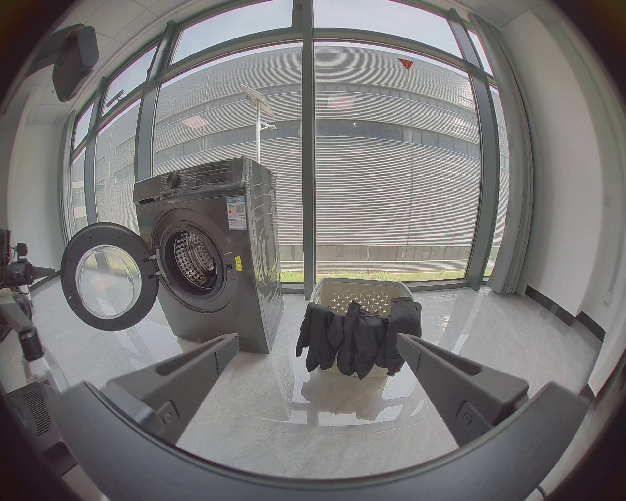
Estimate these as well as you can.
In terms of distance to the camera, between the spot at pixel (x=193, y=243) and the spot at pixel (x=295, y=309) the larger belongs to the spot at pixel (x=295, y=309).
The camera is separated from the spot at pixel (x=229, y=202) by 20 in.
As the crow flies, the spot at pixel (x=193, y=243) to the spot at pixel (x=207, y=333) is 18 in.
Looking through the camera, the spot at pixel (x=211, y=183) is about 19 in away.
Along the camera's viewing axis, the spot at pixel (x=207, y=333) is 27 in out.
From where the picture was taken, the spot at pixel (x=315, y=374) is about 25 in away.
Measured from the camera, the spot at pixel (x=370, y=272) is 51 in away.
